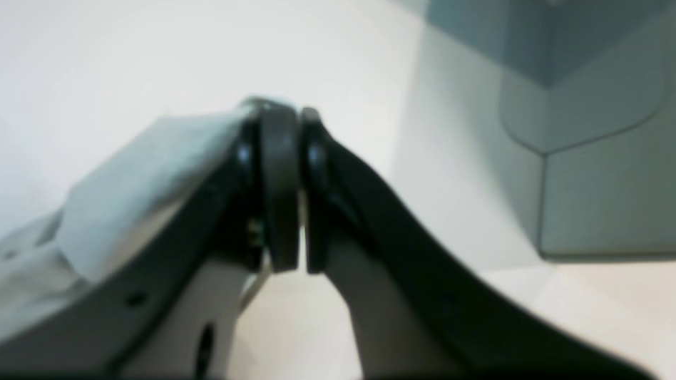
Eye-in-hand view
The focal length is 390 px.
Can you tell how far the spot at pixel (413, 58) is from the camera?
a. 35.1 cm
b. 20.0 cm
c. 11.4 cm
a
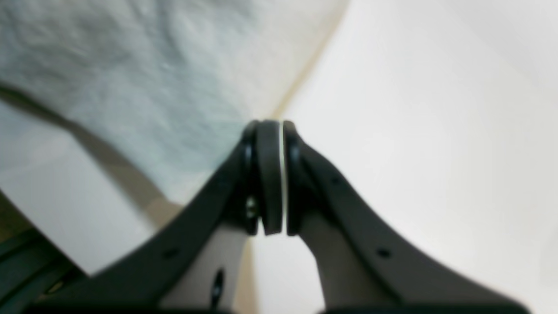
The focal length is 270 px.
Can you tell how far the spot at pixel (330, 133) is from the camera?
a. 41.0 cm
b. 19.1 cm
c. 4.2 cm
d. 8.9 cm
b
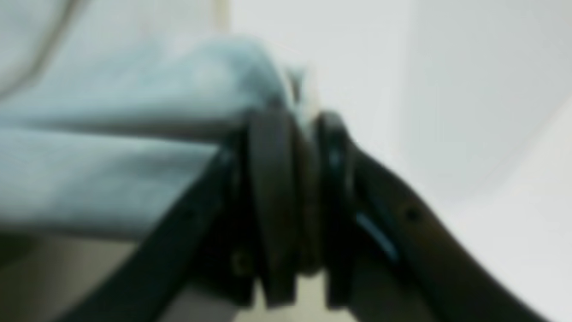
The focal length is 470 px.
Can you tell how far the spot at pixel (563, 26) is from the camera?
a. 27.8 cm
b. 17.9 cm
a
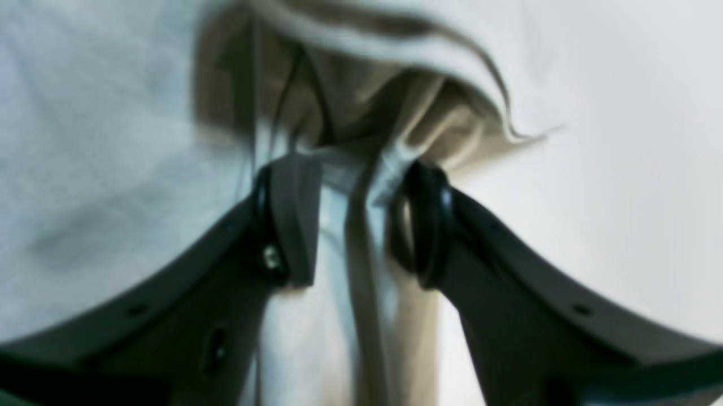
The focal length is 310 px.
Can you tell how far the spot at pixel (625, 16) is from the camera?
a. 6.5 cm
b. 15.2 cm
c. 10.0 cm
b
